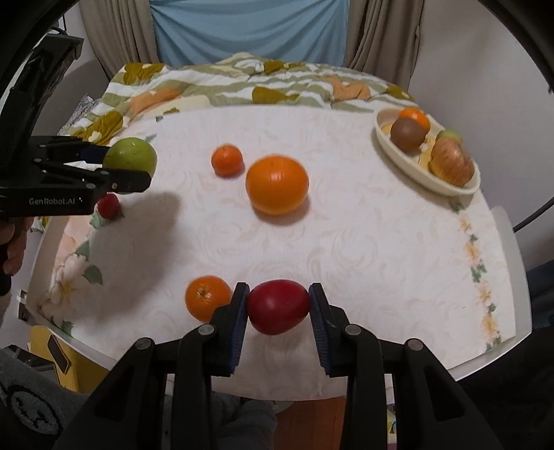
Input: Depth estimate for the green apple seen at (131,153), please.
A: 139 mm
B: 305 mm
C: 206 mm
D: 94 mm
Output: A: 139 mm
Input: Which one is less deep in the scene, the red fruit seen at (277,305) or the small orange seen at (208,293)?
A: the small orange
B: the red fruit
Output: B: the red fruit
Input: Could you tell me whether the red fruit seen at (277,305) would fit into a gap 69 mm wide?
A: No
B: Yes
Output: B: Yes
Input: If you stretched a string from the red fruit seen at (277,305) straight to the green apple seen at (131,153), how long would it be?
A: 166 mm
B: 302 mm
C: 92 mm
D: 51 mm
Output: A: 166 mm
